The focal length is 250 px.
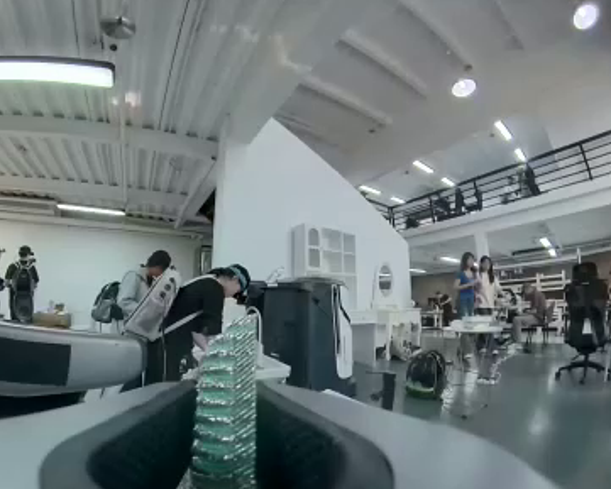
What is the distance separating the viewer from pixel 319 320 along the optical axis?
6.292ft

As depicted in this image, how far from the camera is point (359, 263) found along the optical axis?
13.939ft

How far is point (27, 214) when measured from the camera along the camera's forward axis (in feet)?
8.66

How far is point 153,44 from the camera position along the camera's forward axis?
1319 millimetres

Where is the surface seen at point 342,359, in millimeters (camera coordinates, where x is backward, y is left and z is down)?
(-2031, -334, 922)

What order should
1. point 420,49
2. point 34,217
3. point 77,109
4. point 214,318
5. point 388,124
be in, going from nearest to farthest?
point 214,318
point 77,109
point 34,217
point 420,49
point 388,124

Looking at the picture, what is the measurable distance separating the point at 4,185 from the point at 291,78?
4365 millimetres

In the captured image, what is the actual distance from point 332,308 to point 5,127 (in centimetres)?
353.6

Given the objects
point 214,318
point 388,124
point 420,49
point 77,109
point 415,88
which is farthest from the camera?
point 388,124

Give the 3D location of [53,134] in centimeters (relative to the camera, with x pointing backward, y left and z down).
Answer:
(-156.9, 231.7, -114.2)

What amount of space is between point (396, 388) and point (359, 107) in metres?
6.55

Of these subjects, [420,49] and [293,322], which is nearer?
[293,322]

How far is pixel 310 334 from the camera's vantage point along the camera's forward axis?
1.84 m

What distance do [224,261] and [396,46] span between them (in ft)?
20.28

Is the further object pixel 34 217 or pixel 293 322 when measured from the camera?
pixel 34 217

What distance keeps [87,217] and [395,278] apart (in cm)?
568.0

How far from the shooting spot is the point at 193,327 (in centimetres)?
120.2

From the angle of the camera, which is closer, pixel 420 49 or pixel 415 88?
pixel 420 49

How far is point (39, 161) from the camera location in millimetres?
2082

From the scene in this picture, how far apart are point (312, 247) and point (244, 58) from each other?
235.4 centimetres

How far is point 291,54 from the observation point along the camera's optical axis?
144.0 centimetres

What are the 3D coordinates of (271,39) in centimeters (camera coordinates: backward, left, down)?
(-151.7, 14.3, -141.5)

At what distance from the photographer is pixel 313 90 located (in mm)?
5954
